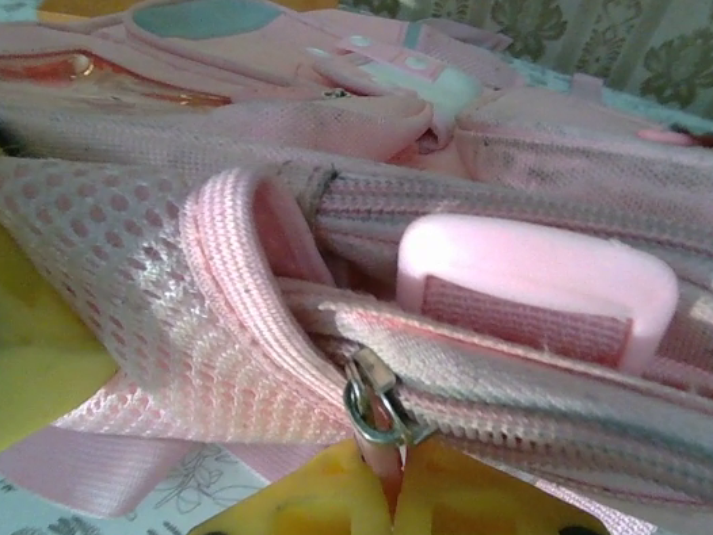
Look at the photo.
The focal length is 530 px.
pixel column 334, row 220–the pale pink rubbery lozenge-shaped tag at column 533, row 286 distance	3.4 centimeters.
the pale pink rubbery lozenge-shaped tag at column 533, row 286 distance from viewpoint	7.2 centimeters.
pixel column 110, row 195 z-depth	7.3 centimeters.
